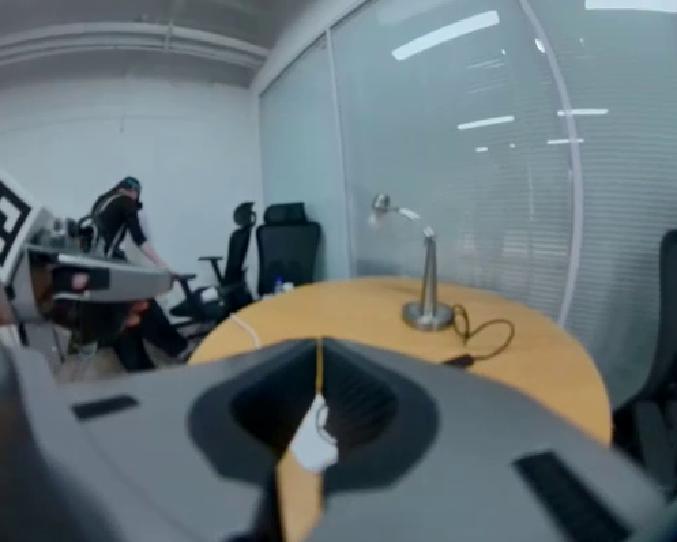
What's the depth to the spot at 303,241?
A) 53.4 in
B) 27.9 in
A) 53.4 in
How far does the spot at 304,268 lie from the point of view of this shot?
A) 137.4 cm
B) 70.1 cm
A) 137.4 cm
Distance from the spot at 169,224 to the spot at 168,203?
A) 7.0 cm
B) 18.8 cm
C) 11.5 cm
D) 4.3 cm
B) 18.8 cm
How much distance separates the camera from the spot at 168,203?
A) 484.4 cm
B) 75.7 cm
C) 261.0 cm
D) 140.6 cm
D) 140.6 cm
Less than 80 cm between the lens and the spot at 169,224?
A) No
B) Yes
A) No
